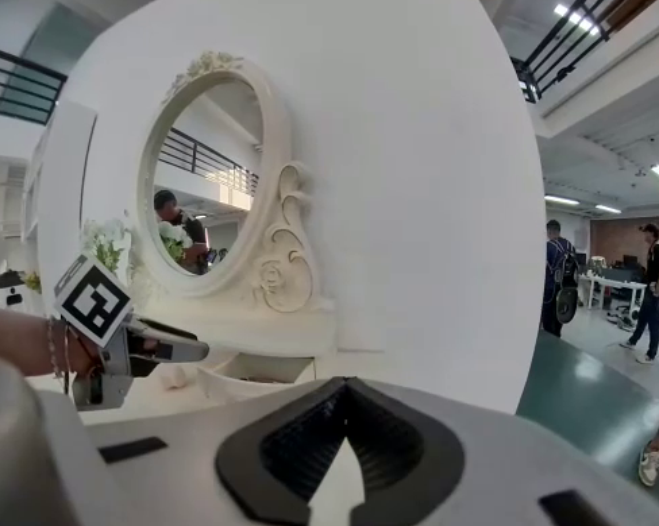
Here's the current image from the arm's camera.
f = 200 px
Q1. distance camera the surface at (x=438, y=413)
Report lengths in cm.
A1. 6.1 centimetres

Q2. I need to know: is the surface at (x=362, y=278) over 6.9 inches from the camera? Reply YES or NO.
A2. YES

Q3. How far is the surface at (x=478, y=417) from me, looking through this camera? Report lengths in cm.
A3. 5.3 centimetres

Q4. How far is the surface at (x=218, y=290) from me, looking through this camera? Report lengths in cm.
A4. 45.6 centimetres

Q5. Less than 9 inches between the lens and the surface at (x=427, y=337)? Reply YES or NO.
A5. NO

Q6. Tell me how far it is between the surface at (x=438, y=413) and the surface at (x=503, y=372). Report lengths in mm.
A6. 577 millimetres

